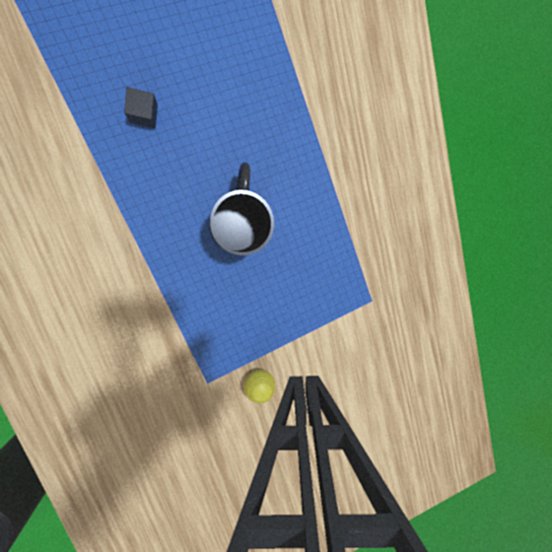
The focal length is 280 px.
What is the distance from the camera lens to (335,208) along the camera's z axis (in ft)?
1.30

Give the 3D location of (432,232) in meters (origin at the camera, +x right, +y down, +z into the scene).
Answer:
(0.245, -0.069, 0.439)

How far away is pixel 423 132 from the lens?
0.41 meters

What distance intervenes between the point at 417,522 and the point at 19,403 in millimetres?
2152

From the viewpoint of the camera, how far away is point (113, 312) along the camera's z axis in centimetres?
34.2

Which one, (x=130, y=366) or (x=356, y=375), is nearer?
(x=130, y=366)

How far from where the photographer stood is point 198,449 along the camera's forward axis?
389mm

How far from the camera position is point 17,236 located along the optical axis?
30.9 cm

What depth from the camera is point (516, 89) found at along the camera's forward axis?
1.44 metres

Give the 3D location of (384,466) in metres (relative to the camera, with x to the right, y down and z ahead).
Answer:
(0.183, 0.321, 0.471)

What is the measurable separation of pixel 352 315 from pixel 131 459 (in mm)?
359

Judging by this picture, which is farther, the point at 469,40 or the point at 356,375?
the point at 469,40

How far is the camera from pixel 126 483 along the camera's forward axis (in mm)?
371

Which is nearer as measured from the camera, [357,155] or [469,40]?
[357,155]

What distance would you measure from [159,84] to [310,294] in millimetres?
319

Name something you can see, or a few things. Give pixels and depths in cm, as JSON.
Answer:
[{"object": "cube", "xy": [141, 107], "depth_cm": 30.0}, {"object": "ball", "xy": [259, 386], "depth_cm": 35.6}, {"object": "mug", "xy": [241, 219], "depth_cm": 36.1}]

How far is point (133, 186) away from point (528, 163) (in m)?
2.00

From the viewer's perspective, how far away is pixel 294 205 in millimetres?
380
